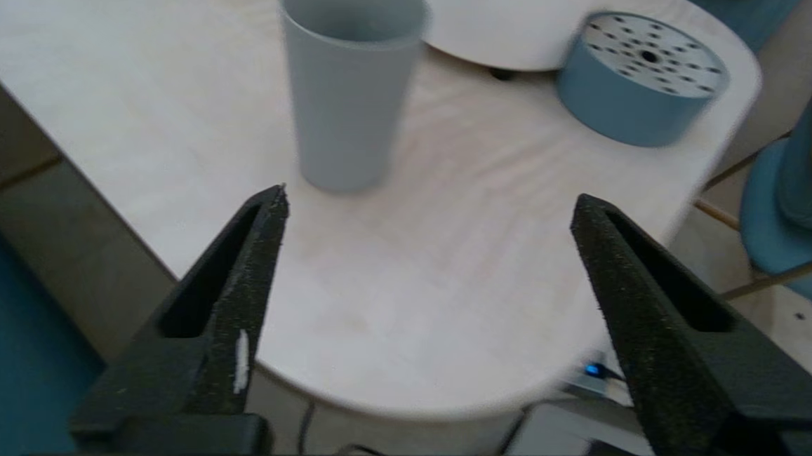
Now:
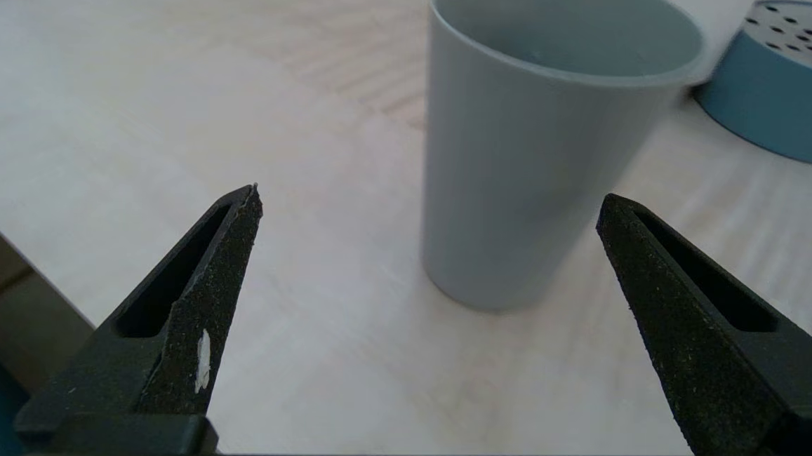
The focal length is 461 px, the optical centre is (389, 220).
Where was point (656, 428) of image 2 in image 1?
[406, 267]
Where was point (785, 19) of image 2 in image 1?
[623, 29]
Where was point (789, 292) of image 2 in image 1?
[539, 213]
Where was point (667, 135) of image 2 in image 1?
[517, 103]
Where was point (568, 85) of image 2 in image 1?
[333, 40]
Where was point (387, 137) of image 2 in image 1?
hidden
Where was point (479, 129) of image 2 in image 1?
[300, 61]
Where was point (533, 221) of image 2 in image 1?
[341, 126]
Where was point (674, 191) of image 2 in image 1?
[499, 141]
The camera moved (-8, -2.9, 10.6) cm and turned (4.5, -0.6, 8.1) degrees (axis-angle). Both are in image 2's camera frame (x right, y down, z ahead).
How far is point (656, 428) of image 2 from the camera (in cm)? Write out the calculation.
In image 1: (406, 267)
Lens distortion: small
With the camera's turn undone = (406, 267) rotated by (-4.5, 0.6, -8.1) degrees = (420, 301)
Parallax in x = 420 − 656 = -236 px
Pixels from centre = 420 − 389 = 31 px
Depth = (focal length × move right − pixels from centre × move ahead) ÷ parallax = (461 × (-8) − 31 × 10.6) ÷ (-236) = (-3688 − 328.6) ÷ (-236) = -4016.6 ÷ (-236) = 17.0 cm
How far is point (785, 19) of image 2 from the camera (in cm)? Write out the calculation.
In image 1: (623, 29)
Lens distortion: small
With the camera's turn undone = (623, 29) rotated by (-4.5, 0.6, -8.1) degrees = (596, 39)
Parallax in x = 596 − 785 = -189 px
Pixels from centre = 596 − 389 = 207 px
Depth = (focal length × move right − pixels from centre × move ahead) ÷ parallax = (461 × (-8) − 207 × 10.6) ÷ (-189) = (-3688 − 2194.2) ÷ (-189) = -5882.2 ÷ (-189) = 31.1 cm
